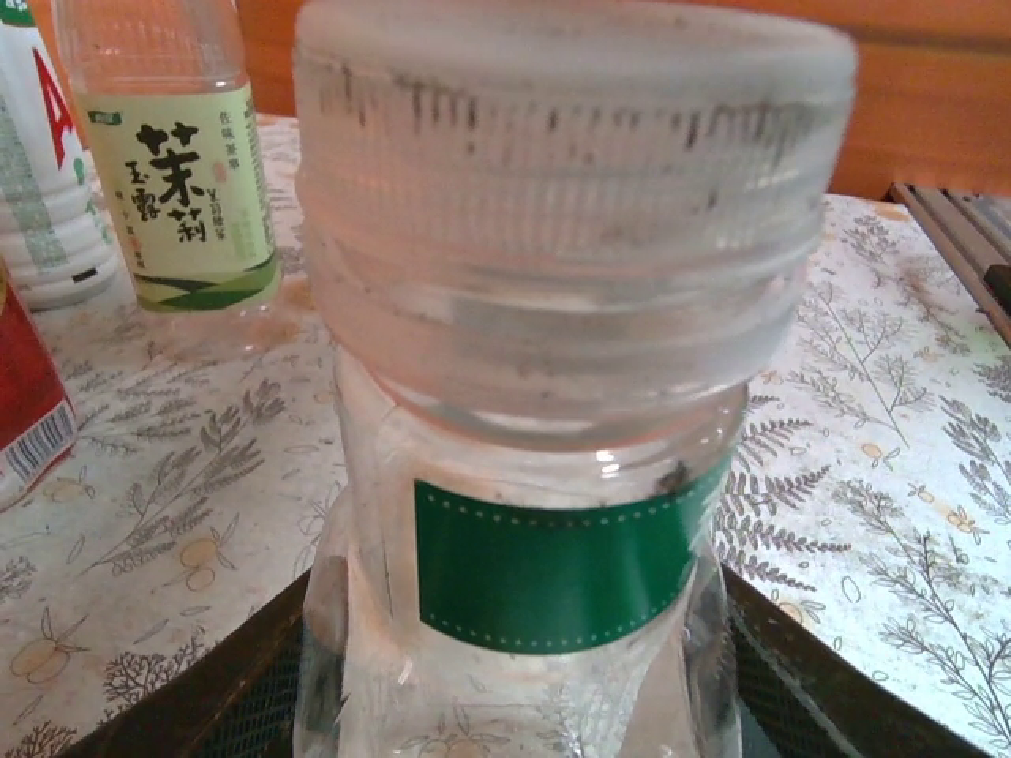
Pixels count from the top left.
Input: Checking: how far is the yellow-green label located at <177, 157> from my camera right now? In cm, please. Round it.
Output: 23 centimeters
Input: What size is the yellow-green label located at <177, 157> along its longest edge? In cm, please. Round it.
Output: 9 centimeters
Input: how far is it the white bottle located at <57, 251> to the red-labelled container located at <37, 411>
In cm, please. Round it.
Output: 13 centimeters
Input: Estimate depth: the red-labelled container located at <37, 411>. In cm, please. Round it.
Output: 21 centimeters
